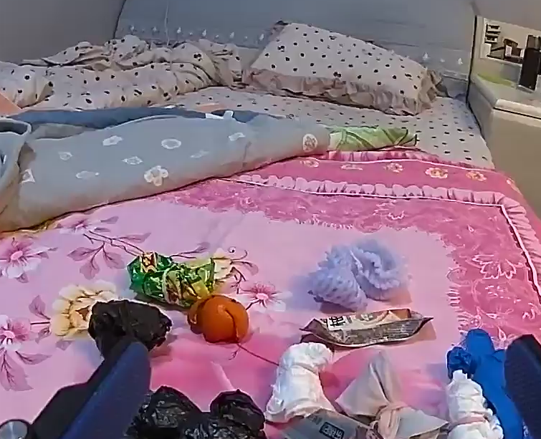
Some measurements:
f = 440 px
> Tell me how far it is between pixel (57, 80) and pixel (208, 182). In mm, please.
1114 mm.
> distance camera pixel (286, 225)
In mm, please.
654 mm.
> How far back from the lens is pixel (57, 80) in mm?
1513 mm.
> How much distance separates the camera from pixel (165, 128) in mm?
969 mm.
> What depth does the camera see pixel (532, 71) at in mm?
1710 mm.
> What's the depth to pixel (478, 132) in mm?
1338 mm.
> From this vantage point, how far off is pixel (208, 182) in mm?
806 mm.
